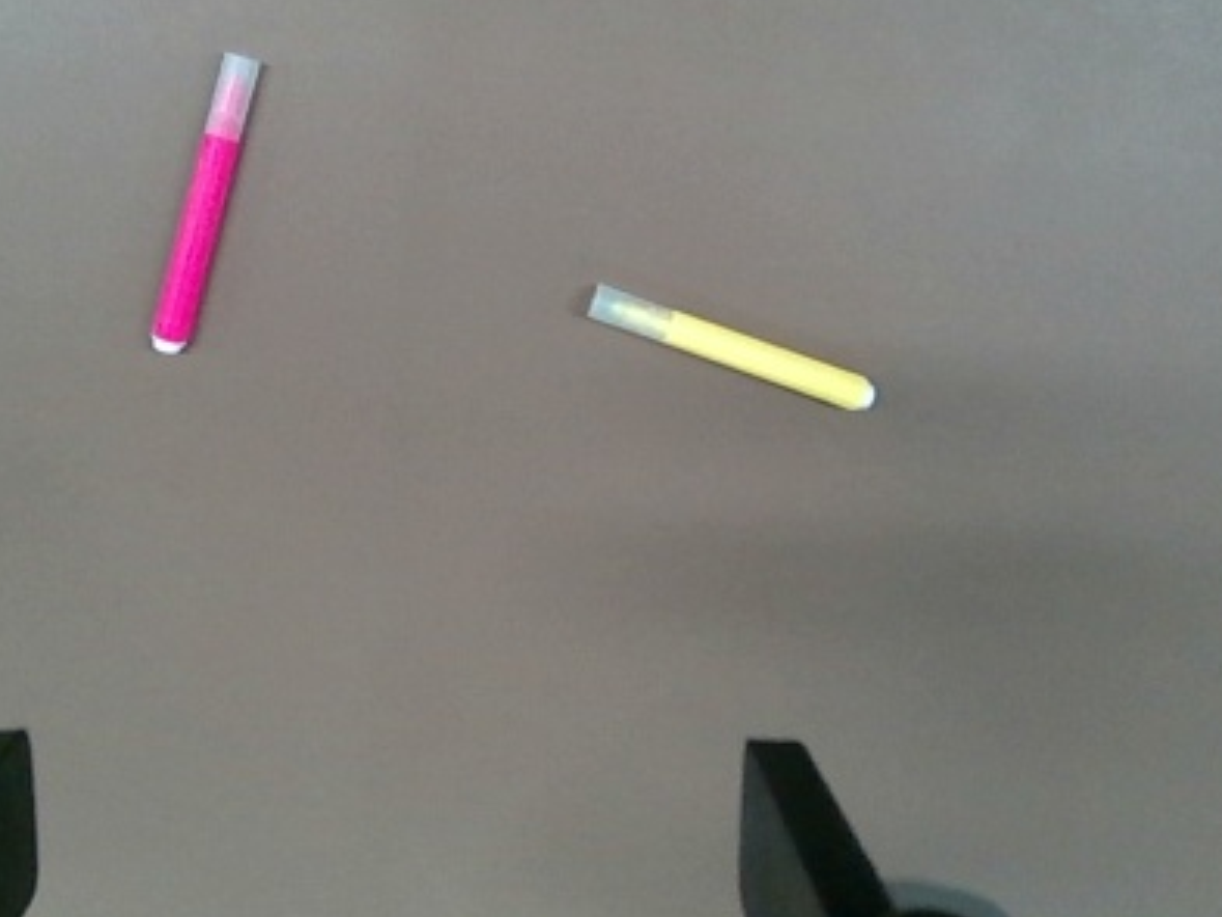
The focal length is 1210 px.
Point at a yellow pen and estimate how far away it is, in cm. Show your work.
Location: (620, 309)
Edges: (591, 299), (875, 400)
Span in the image = √((875 − 591)² + (400 − 299)²) = 301 px
Physical span ≈ 13.4 cm
Distance = focal length × physical span ÷ span in the image = 1210 × 13.4 ÷ 301 = 53.9 cm
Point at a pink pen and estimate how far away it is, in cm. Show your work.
Location: (185, 278)
Edges: (165, 353), (243, 58)
Span in the image = √((243 − 165)² + (353 − 58)²) = 305 px
Physical span ≈ 13.2 cm
Distance = focal length × physical span ÷ span in the image = 1210 × 13.2 ÷ 305 = 52.4 cm
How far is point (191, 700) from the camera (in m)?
0.569
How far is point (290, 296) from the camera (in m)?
0.534
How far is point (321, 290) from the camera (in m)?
0.534
